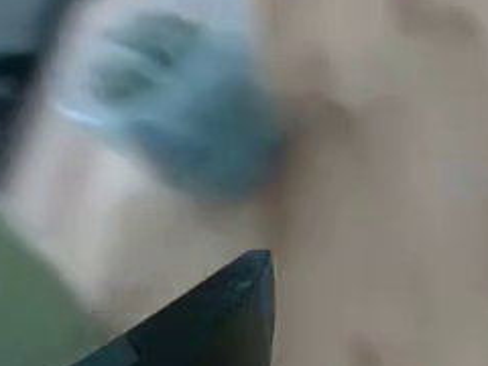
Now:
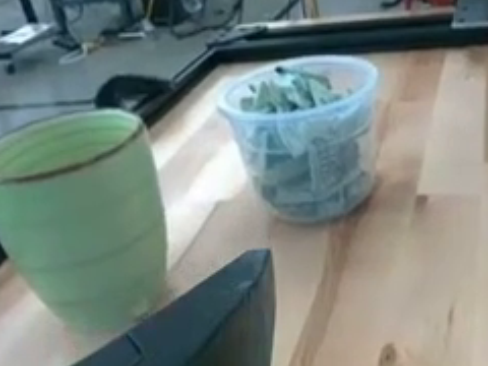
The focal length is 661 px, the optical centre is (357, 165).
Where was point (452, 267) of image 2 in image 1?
[402, 205]
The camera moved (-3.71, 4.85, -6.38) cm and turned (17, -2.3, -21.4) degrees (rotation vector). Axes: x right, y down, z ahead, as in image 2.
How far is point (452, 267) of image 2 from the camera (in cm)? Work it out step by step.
Same point in image 1: (402, 205)
Lens distortion: small
Without the rotation = (402, 205) rotated by (-17, 2.3, 21.4) degrees = (375, 428)
Parallax in y = 428 - 267 = 161 px
Pixels from centre = 428 - 165 = 263 px
Depth = (focal length · move down - pixels from centre · move ahead) / parallax = (661 · 4.85 - 263 · (-6.38)) / 161 = (3205.85 - (-1677.94)) / 161 = 4883.79 / 161 = 30.3 cm
